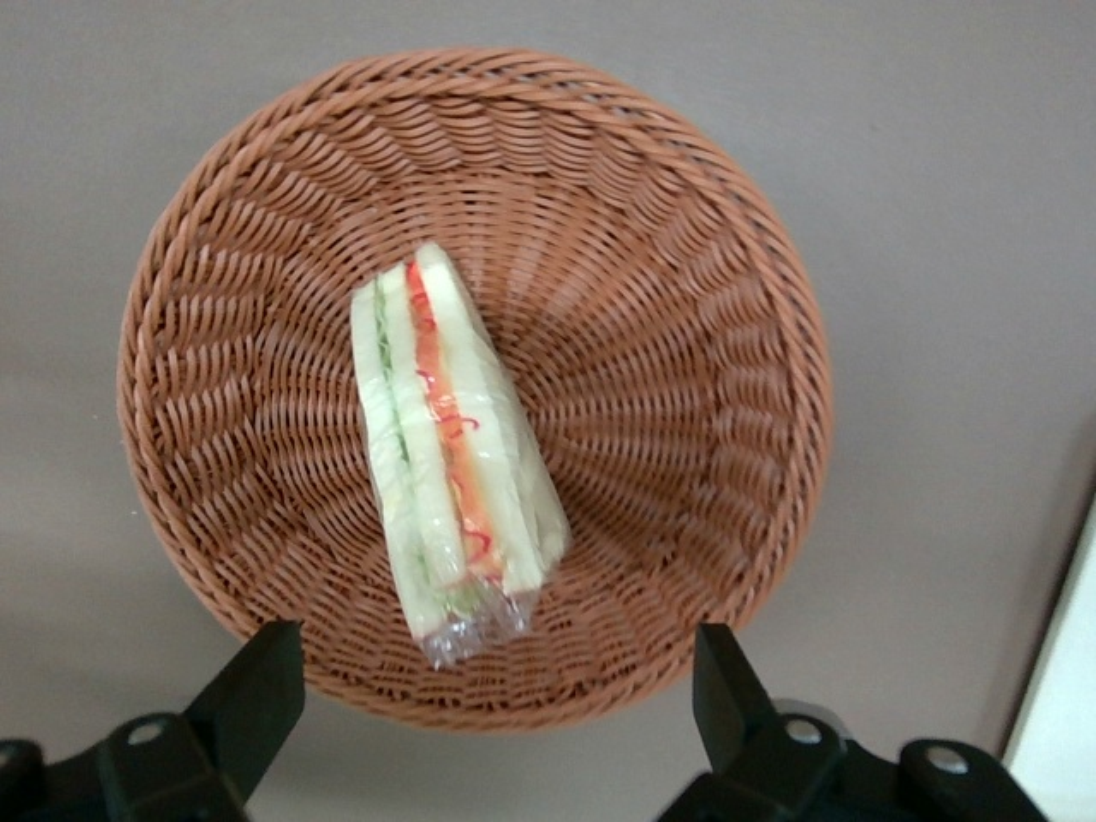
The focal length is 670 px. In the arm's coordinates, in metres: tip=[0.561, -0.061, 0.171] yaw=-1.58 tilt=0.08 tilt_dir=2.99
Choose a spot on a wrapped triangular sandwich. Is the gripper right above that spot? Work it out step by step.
Wrapped triangular sandwich: pixel (449, 459)
Going straight down, the gripper lands at: (515, 545)
Offset right in the image ≈ -0.023 m
Offset up in the image ≈ 0.023 m
Image right, in the arm's axes = (cos(yaw), sin(yaw)) = (cos(-1.58), sin(-1.58)) = (-0.009, -1.000)
Image up, in the arm's axes = (-sin(yaw), cos(yaw)) = (1.000, -0.009)
Move = offset right × image right + offset up × image up = -0.023 × (-0.009, -1.000) + 0.023 × (1.000, -0.009) = (0.023, 0.023) m
Target = tip + move = (0.561, -0.061) + (0.023, 0.023) = (0.584, -0.038) m
Distance to move = √(0.023² + 0.023²) = 0.033 m
Lined up (within 0.02 m)? 0.033 ≥ 0.02, so no
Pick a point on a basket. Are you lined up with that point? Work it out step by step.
Basket: pixel (687, 345)
Going straight down, the gripper lands at: (515, 545)
Offset right in the image ≈ 0.074 m
Offset up in the image ≈ 0.049 m
Image right, in the arm's axes = (cos(yaw), sin(yaw)) = (cos(-1.58), sin(-1.58)) = (-0.009, -1.000)
Image up, in the arm's axes = (-sin(yaw), cos(yaw)) = (1.000, -0.009)
Move = offset right × image right + offset up × image up = 0.074 × (-0.009, -1.000) + 0.049 × (1.000, -0.009) = (0.048, -0.074) m
Target = tip + move = (0.561, -0.061) + (0.048, -0.074) = (0.609, -0.135) m
Distance to move = √(0.048² + (-0.074)²) = 0.088 m
Lined up (within 0.02 m)? 0.088 ≥ 0.02, so no
